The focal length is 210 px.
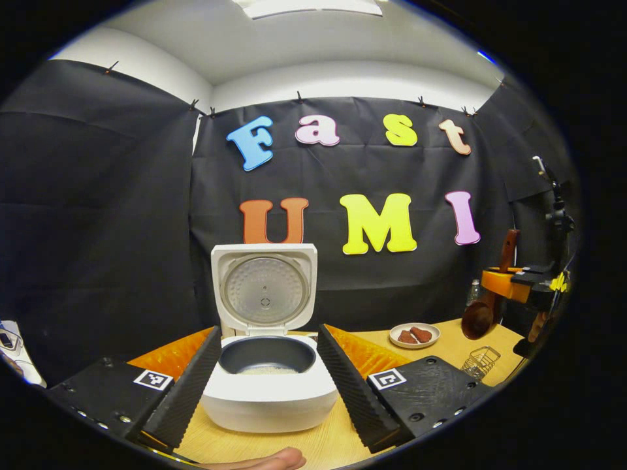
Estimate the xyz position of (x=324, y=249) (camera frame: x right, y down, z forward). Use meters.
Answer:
(0.048, 0.072, 0.896)

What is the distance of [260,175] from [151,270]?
27.51 inches

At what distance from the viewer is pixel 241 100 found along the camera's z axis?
126.5cm

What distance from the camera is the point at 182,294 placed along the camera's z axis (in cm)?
76.6

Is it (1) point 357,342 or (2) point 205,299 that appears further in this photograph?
(2) point 205,299

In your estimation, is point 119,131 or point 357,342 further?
point 119,131

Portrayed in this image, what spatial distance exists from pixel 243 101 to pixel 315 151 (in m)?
0.970

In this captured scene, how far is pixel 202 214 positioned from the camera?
87.9 centimetres

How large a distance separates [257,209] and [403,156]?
0.782m

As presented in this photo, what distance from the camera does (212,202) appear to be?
0.891 m

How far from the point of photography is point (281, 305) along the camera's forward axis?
1.443ft

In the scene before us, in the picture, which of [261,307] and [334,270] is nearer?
[261,307]

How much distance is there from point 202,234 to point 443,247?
1.132 metres

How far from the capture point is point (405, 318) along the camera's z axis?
2.707 ft

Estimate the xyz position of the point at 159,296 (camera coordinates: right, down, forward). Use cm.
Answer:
(-62.9, 29.9, 65.7)

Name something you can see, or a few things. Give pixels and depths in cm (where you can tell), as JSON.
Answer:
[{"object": "table", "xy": [447, 346]}, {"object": "wooden spoon", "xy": [487, 303]}, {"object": "wire chopstick holder", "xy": [481, 361]}, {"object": "little plate", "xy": [414, 335], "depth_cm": 63.1}, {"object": "rice cooker", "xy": [269, 391]}]

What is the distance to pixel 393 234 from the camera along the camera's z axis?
89.0 cm

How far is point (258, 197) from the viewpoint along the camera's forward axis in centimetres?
92.0
